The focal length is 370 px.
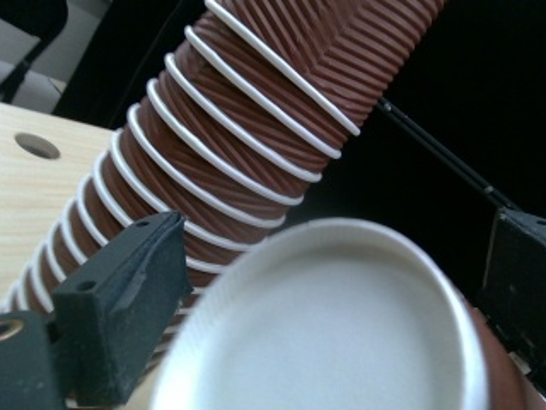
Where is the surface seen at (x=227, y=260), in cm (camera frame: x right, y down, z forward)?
(-2.0, 2.5, 17.0)

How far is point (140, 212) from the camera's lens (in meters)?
0.156

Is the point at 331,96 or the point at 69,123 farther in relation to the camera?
the point at 69,123

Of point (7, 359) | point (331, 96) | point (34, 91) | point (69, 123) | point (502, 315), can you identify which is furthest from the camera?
point (34, 91)

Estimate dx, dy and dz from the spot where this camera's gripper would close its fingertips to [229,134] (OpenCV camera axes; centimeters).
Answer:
(-3.5, -3.5, 3.3)

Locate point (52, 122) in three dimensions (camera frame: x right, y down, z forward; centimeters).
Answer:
(-31.3, -11.8, 54.8)

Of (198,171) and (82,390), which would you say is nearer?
(82,390)

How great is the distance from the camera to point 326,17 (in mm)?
135

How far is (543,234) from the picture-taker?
0.073 m

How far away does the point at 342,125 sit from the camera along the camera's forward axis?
153 mm

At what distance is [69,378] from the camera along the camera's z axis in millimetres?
68

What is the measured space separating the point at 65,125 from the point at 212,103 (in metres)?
0.513

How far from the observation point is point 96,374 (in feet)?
0.222

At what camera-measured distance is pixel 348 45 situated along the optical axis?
0.139 m

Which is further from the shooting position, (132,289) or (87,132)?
(87,132)

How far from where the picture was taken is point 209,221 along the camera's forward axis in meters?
0.157

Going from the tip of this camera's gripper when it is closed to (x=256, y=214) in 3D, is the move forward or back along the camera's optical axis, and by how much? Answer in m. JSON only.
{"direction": "forward", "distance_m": 0.051}

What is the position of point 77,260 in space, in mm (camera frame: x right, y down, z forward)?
(-85, 24, 168)

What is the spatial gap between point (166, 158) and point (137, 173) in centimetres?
1.5

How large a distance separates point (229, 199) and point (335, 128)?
0.053 m

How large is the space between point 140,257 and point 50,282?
4.87 inches

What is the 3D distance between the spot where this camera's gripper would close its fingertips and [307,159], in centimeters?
5.1

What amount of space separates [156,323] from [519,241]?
8.3 cm

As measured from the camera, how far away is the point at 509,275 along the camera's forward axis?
0.082 m

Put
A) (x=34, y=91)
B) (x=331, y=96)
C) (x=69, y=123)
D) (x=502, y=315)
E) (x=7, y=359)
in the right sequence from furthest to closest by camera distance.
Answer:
(x=34, y=91) → (x=69, y=123) → (x=331, y=96) → (x=502, y=315) → (x=7, y=359)

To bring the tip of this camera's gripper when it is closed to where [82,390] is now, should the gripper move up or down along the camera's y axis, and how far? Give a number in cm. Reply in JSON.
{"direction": "down", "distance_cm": 2.6}
